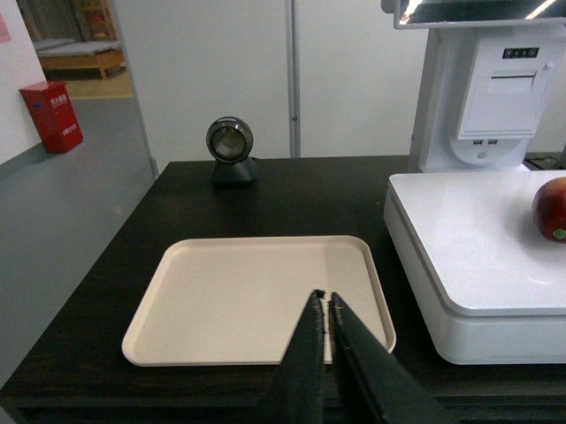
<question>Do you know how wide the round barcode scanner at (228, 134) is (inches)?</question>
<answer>About 3.1 inches across.</answer>
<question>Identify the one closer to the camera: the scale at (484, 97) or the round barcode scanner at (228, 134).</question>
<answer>The scale.</answer>
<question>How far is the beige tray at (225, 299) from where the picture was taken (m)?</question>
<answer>Approximately 0.457 metres.</answer>
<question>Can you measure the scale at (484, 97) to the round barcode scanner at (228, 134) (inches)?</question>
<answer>Straight line: 17.0 inches.</answer>
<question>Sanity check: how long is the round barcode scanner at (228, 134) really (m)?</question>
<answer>0.131 metres.</answer>
